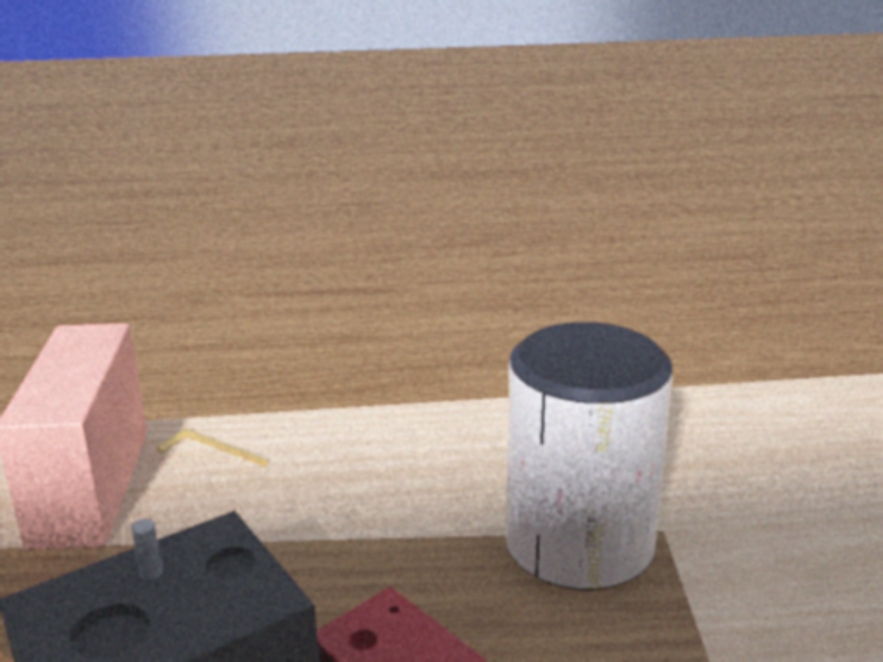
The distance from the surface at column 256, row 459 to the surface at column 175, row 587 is 19.3 centimeters.
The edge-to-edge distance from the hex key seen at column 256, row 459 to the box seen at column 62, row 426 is 0.9 centimeters.
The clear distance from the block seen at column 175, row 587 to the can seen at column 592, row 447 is 12.4 centimeters.
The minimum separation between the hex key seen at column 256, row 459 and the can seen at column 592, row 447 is 14.8 centimeters.
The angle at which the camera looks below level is 27 deg.
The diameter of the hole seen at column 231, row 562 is 1.9 centimeters.
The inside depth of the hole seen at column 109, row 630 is 0.6 centimeters.
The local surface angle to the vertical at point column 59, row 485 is 0 deg.
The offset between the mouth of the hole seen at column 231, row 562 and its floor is 0.5 centimeters.
